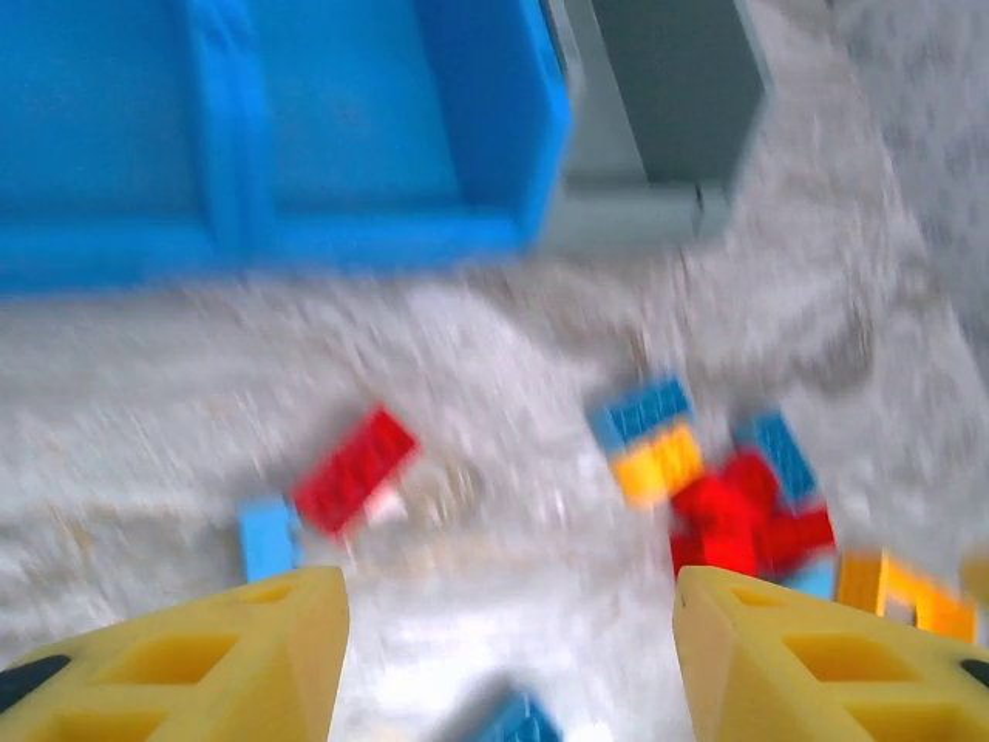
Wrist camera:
- Would you disagree or agree that, from the camera's view, the blue brick at pixel (767, 433) is not on the gripper's right?
= disagree
- To set a cup down as far from the blue brick at pixel (767, 433) as possible, which side of the image should it go on, left or right?
= left
- If you had to point to where the grey bin at pixel (668, 76) isn't, would you point right or left of centre?
= left
